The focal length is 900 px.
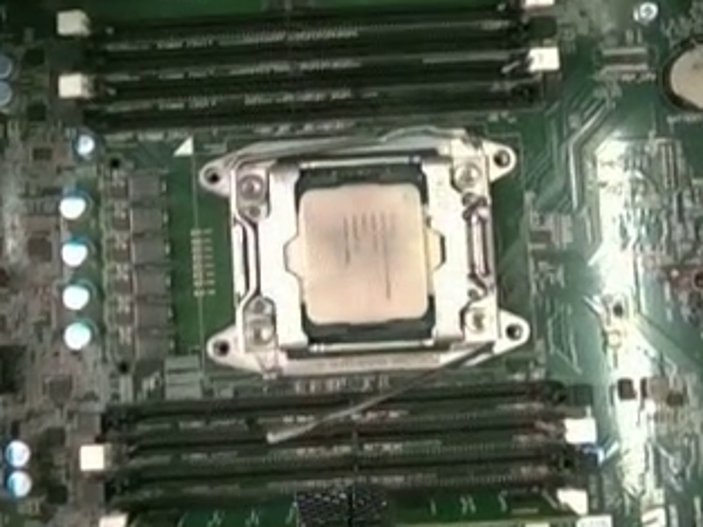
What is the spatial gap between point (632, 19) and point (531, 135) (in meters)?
0.05

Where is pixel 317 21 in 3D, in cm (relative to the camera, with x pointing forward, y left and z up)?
(28.7, 1.1, 8.0)

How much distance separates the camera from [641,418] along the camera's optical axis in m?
0.30

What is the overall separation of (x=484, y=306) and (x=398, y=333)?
0.03 m

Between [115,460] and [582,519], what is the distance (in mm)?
148

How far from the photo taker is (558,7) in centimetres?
29.3

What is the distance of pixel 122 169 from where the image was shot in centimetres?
28.5

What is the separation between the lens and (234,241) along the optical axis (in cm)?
28.5

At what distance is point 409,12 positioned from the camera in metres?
0.29

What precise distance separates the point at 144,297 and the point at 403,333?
8.2 cm

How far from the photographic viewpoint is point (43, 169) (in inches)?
11.19

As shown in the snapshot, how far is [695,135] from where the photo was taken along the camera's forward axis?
298 millimetres

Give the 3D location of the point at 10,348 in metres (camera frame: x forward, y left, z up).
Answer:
(0.284, 0.110, -0.027)

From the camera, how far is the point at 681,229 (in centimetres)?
29.8

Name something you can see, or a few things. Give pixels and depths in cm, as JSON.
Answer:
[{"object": "motherboard socket", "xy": [245, 178], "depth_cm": 28.3}]
